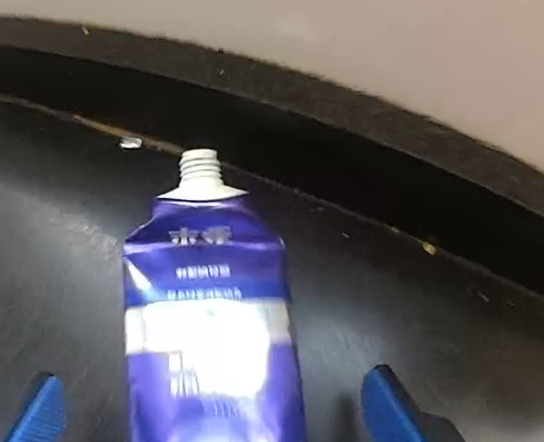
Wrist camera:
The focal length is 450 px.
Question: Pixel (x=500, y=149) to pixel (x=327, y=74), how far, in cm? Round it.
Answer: 7

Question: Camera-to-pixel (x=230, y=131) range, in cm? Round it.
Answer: 18

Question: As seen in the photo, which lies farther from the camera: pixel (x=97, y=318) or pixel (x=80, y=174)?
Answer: pixel (x=80, y=174)

